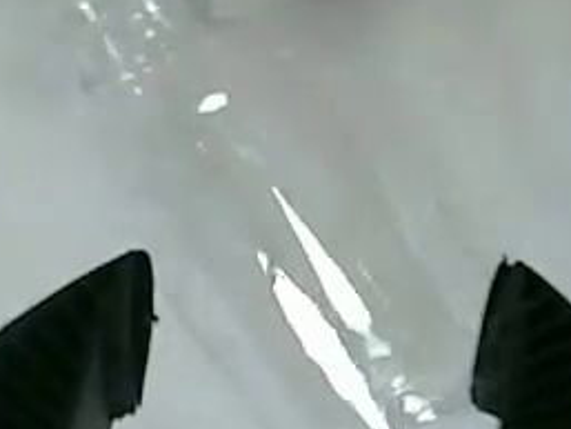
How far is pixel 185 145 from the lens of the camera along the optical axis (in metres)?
0.170

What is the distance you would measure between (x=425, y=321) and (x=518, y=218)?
0.088 ft

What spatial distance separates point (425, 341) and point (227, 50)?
2.75 inches

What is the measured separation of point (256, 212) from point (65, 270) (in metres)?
0.036

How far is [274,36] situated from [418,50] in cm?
2.4

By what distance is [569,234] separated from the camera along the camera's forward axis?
0.184 meters

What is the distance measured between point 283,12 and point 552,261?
69mm

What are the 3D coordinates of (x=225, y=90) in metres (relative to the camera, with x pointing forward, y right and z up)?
(0.165, -0.010, 0.021)

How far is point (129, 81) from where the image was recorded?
0.536 ft

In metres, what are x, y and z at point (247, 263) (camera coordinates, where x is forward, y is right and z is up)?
(0.182, -0.007, -0.009)

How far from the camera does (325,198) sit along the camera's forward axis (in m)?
0.177

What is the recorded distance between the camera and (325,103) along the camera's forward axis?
0.552 feet

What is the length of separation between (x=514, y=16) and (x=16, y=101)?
0.083 m

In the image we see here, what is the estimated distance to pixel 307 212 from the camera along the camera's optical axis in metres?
0.178

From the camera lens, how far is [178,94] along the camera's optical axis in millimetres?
165

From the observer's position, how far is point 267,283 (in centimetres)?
18.4

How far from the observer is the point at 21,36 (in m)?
0.158

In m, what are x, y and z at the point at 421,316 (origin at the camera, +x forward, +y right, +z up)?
(0.190, 0.025, -0.019)
